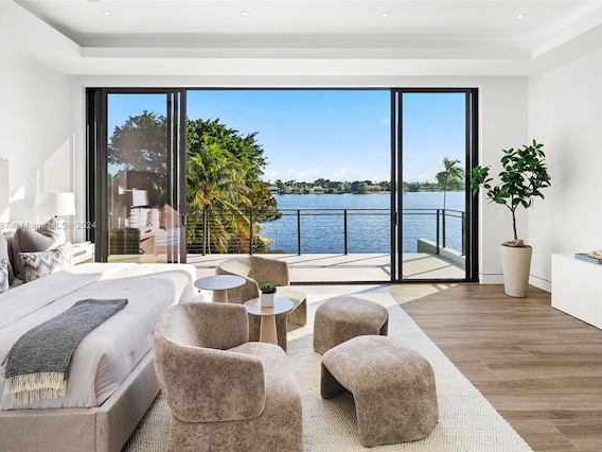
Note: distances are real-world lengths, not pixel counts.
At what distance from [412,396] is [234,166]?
7.95m

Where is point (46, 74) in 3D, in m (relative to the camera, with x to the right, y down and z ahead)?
(-3.03, -1.80, 5.23)

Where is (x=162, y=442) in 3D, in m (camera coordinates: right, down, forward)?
(-0.72, 1.13, 2.30)

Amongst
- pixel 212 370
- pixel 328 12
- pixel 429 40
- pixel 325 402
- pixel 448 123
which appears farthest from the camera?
pixel 448 123

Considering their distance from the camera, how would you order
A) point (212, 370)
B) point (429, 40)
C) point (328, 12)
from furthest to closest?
1. point (429, 40)
2. point (328, 12)
3. point (212, 370)

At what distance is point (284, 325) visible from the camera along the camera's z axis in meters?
3.51

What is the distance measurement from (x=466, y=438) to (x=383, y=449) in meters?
0.46

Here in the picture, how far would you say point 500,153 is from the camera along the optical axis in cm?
611

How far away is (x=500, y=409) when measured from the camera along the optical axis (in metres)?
2.64

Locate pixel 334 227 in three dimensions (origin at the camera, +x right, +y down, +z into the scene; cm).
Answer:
(71, 3, 942)

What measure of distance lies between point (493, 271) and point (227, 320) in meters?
4.76

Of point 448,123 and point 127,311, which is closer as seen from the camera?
point 127,311

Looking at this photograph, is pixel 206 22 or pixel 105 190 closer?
pixel 206 22

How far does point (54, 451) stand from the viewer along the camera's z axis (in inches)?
76.6

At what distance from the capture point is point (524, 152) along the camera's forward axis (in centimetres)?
535

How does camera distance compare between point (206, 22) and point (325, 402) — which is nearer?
point (325, 402)

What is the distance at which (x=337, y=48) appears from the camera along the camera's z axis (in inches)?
199

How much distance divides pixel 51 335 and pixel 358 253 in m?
7.23

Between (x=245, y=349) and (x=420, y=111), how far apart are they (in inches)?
187

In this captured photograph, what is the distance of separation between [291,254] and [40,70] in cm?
527

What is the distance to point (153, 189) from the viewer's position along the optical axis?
601 centimetres

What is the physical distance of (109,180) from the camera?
237 inches

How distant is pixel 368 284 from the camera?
243 inches
